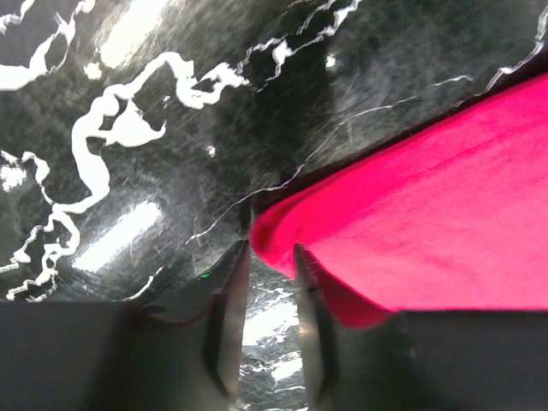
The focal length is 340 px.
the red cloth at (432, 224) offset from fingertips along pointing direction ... 0.3 inches
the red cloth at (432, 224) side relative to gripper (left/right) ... right
